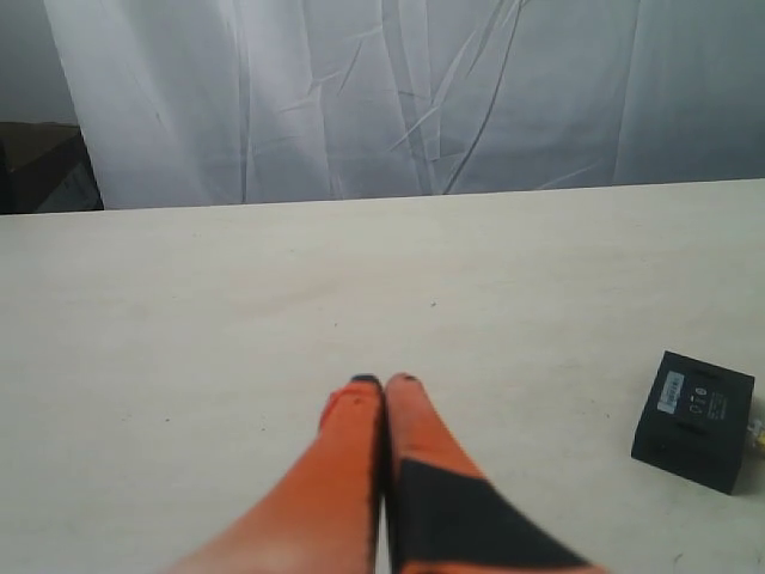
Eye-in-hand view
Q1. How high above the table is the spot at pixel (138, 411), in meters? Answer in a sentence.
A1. It's 0.000 meters up.

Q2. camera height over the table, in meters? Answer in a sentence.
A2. The camera is at 0.283 meters.

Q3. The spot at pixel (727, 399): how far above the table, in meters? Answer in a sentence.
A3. Its height is 0.028 meters.

